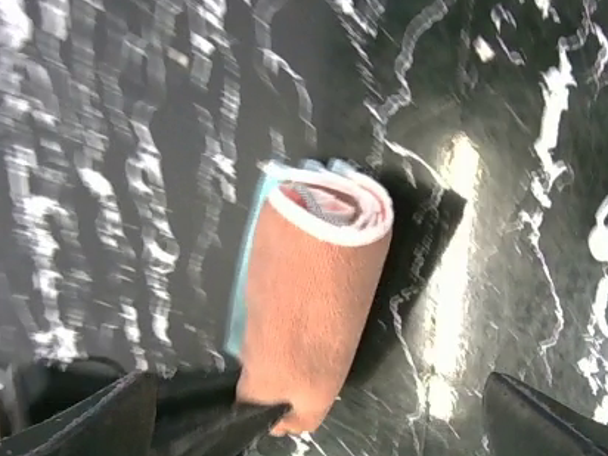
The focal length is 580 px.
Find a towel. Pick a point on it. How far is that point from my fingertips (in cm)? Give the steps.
Where the fingertips would meet: at (317, 388), depth ~ 14.9 cm
Towel: at (316, 241), depth ~ 25.8 cm
Forward = object depth - fingertip depth = 25.8 - 14.9 = 10.9 cm
Right of the fingertips ~ -0.2 cm
Down from the fingertips ~ -5.1 cm
Distance = sqrt(forward**2 + right**2 + down**2) = sqrt(10.9**2 + (-0.2)**2 + (-5.1)**2) = 12.0 cm
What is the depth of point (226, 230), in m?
0.37
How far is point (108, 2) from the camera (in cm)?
37.3
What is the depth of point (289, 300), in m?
0.27
